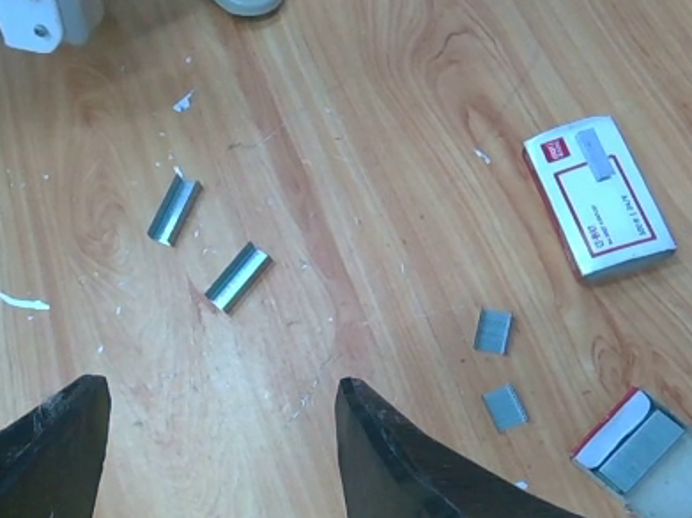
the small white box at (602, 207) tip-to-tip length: 7 centimetres.
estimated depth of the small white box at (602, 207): 29 centimetres.
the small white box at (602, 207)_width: 4 centimetres.
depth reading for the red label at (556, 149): 30 centimetres.
